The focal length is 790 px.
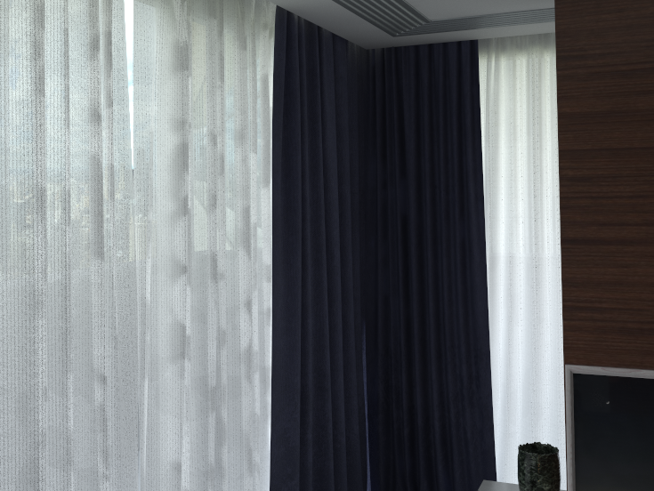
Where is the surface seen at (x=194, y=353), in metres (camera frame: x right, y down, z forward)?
(-0.46, 0.37, 2.78)

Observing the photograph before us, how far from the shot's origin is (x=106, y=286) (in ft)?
7.49

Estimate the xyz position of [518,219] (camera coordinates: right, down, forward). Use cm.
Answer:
(100, -14, 413)

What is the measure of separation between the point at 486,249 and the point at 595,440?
1662mm

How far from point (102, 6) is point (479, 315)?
261 cm

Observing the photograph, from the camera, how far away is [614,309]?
253cm

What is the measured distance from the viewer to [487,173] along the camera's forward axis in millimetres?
4090

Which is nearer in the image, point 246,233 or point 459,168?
point 246,233

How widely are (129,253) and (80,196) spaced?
0.90 feet

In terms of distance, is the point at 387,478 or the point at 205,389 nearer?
the point at 205,389

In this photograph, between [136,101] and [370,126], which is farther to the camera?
[370,126]

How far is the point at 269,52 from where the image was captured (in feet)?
10.6

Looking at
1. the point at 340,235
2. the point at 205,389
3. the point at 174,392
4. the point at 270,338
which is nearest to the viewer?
the point at 174,392

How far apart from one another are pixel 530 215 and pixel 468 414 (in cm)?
108

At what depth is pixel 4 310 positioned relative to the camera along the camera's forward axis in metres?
1.97

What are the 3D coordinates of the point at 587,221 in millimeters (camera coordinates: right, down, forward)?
(836, -77, 2541)

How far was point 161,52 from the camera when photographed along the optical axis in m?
2.54

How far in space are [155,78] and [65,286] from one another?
2.62 feet

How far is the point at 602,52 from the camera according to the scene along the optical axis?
2484 mm

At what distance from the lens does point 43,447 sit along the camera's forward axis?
2009 mm

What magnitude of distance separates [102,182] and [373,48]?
93.6 inches

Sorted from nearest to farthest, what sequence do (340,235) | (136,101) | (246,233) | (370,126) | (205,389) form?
1. (136,101)
2. (205,389)
3. (246,233)
4. (340,235)
5. (370,126)

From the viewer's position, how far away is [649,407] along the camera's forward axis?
251 centimetres
